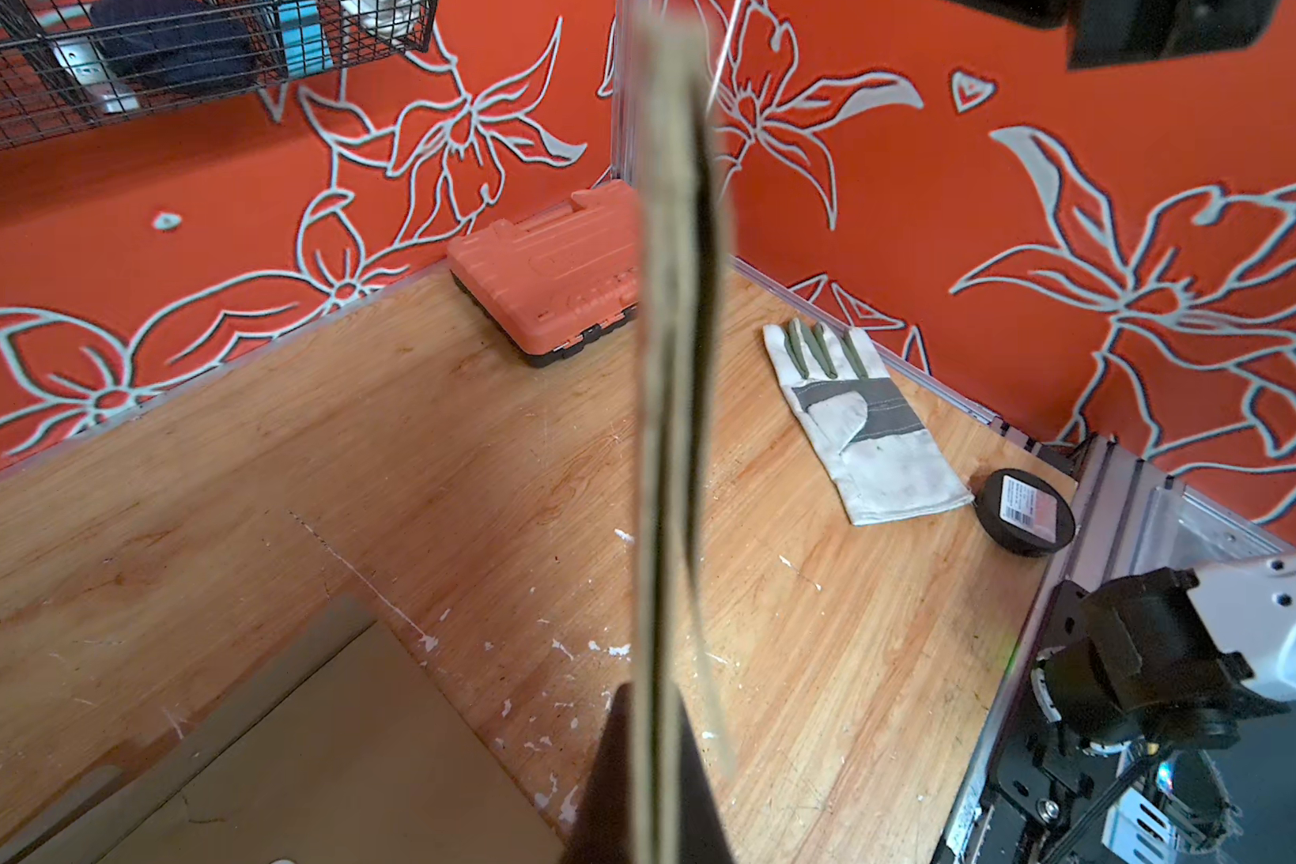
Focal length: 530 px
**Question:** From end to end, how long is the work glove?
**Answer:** 251 mm

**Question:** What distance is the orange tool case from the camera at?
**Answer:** 605 mm

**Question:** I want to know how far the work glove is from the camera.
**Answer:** 552 mm

